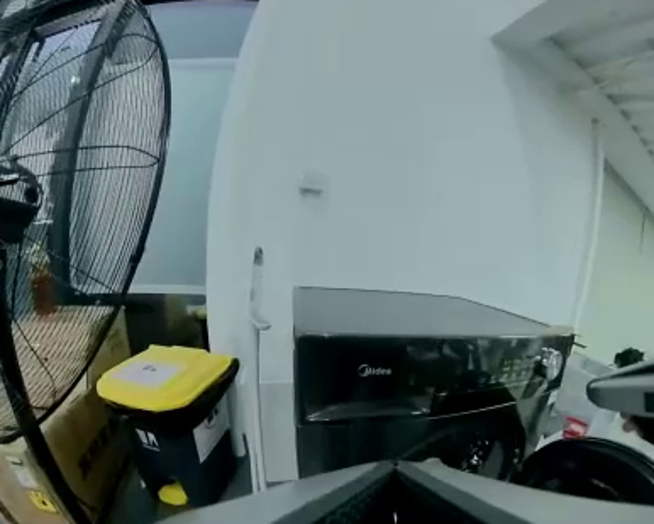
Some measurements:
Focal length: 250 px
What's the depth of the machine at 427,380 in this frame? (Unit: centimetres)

31.8 centimetres

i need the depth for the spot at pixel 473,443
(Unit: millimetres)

347 millimetres

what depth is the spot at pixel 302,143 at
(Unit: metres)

1.045 metres

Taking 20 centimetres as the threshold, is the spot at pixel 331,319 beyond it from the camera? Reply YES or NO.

YES

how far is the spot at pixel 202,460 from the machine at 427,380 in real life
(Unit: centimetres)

86.4 centimetres

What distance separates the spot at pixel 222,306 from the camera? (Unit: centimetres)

99.6 centimetres

